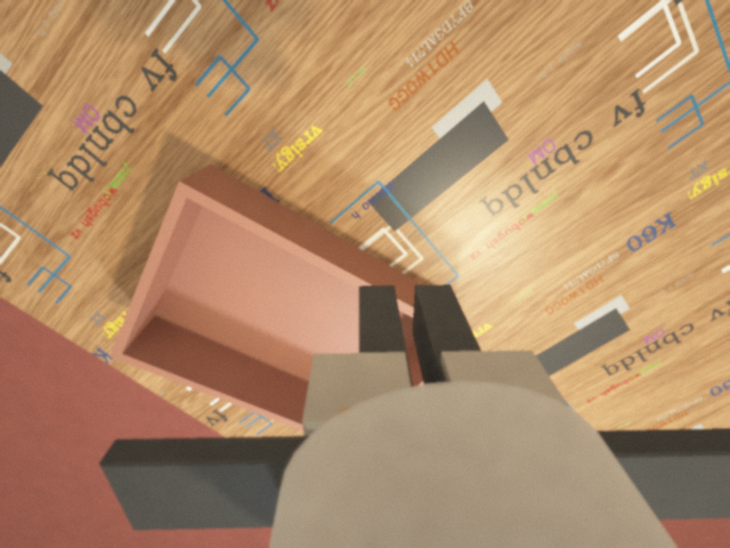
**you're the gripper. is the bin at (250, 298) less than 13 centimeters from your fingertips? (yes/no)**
no

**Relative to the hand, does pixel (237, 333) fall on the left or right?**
left

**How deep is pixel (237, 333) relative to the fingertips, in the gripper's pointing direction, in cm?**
roughly 17.9 centimeters

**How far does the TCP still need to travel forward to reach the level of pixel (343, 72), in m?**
roughly 0.181 meters

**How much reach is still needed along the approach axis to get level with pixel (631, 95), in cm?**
roughly 18.4 centimeters

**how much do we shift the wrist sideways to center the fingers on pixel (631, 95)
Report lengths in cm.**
right 18.6 centimeters

